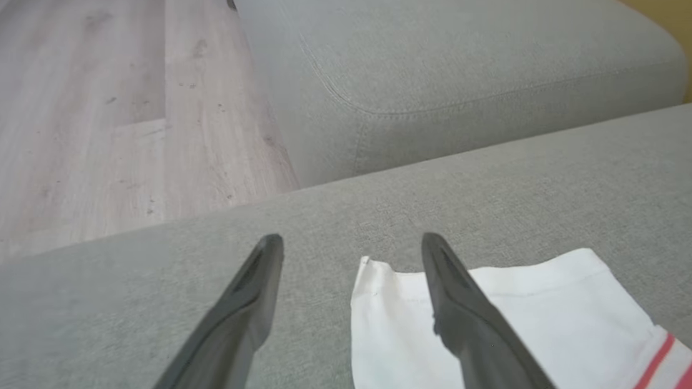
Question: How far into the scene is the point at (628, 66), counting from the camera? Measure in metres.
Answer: 0.435 metres.

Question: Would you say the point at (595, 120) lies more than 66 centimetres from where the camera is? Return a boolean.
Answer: False

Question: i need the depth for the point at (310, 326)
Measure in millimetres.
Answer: 170 millimetres.

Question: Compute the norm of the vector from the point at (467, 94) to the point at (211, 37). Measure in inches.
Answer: 45.2 inches.

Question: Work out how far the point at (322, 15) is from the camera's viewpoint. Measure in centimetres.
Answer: 49.5 centimetres.

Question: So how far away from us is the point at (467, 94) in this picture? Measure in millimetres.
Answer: 385 millimetres.

